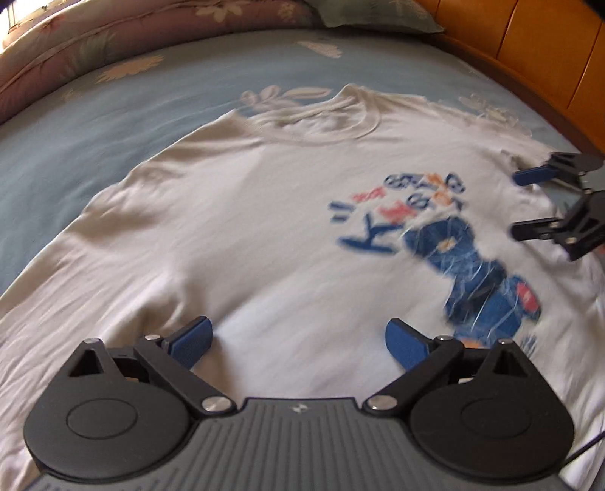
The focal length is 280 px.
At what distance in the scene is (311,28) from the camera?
1.989 ft

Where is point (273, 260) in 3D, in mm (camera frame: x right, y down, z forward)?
(-16, 4, 174)

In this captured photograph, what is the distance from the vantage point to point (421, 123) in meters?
0.296

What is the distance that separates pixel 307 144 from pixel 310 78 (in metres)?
0.182

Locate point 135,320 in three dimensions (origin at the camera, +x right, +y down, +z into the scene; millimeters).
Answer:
(-89, 36, 132)

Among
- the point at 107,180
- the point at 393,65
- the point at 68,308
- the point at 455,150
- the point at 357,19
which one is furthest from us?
the point at 357,19

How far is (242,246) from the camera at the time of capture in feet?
0.585

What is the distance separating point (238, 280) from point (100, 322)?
0.092m

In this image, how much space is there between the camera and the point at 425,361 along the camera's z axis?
3.07 inches

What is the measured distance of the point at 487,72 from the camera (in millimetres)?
569

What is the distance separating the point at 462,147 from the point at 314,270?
250mm

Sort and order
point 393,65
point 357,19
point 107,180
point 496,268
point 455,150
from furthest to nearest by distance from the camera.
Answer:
1. point 357,19
2. point 393,65
3. point 455,150
4. point 107,180
5. point 496,268

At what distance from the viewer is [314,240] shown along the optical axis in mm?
185

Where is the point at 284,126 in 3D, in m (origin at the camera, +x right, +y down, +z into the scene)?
(-0.016, -0.128, 0.263)

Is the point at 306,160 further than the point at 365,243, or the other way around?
the point at 306,160

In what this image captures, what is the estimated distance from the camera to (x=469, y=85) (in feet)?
1.529

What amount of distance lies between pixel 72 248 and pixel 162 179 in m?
0.095

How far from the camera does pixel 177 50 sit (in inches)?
18.19

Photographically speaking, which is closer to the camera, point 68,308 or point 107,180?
point 68,308

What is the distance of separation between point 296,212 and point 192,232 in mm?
74

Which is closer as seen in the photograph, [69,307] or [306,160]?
[69,307]

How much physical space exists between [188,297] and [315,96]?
283 mm

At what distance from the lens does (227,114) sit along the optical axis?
10.07 inches
